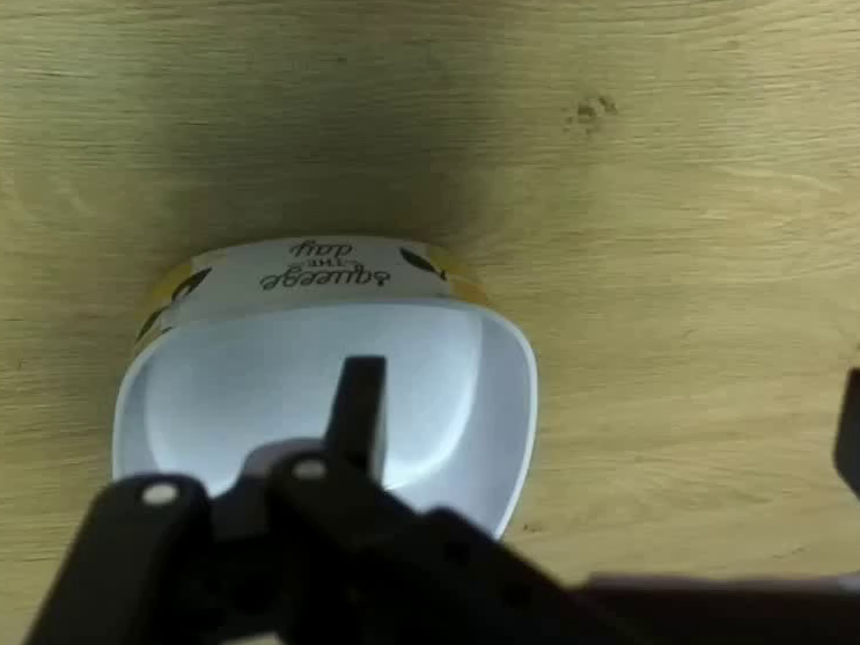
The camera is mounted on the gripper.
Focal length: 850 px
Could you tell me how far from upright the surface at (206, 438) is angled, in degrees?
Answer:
Around 89 degrees.
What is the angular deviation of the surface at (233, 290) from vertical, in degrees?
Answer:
Around 6 degrees.
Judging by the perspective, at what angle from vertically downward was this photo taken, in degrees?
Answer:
Around 37 degrees.
